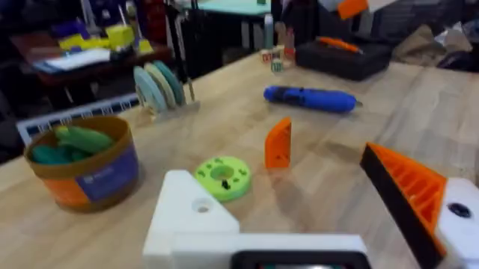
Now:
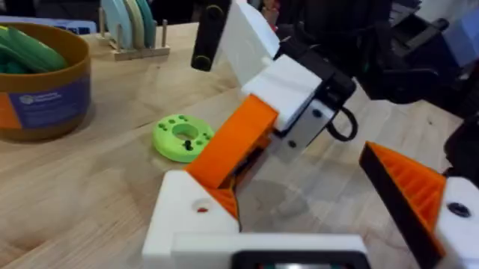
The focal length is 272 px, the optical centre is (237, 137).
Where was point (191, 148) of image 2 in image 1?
[228, 186]
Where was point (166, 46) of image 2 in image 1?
[196, 100]
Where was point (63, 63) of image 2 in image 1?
[111, 141]
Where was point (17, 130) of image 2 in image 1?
[87, 204]
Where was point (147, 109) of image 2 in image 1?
[188, 160]
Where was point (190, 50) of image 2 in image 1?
[218, 96]
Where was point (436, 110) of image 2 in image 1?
out of view
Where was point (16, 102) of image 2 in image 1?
[82, 183]
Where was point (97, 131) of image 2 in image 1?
[149, 190]
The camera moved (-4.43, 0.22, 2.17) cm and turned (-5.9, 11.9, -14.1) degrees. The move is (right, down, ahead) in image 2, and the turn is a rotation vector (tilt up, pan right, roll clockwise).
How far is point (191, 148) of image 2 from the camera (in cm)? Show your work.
Match in image 1: (228, 186)
Lens distortion: small
Corrected for the turn = (228, 186) rotated by (5.9, -11.9, 14.1) degrees = (163, 148)
Parallax in x = 163 - 191 = -28 px
Pixels from centre = 163 - 237 = -74 px
Depth = (focal length * move right - pixels from centre * move ahead) / parallax = (272 * (-4.43) - (-74) * 2.17) / (-28) = (-1204.96 - (-160.58)) / (-28) = -1044.38 / (-28) = 37.3 cm
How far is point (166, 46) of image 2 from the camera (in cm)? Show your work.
Match in image 1: (196, 100)
Lens distortion: small
Corrected for the turn = (196, 100) rotated by (5.9, -11.9, 14.1) degrees = (149, 52)
Parallax in x = 149 - 166 = -17 px
Pixels from centre = 149 - 237 = -88 px
Depth = (focal length * move right - pixels from centre * move ahead) / parallax = (272 * (-4.43) - (-88) * 2.17) / (-17) = (-1204.96 - (-190.96)) / (-17) = -1014 / (-17) = 59.6 cm
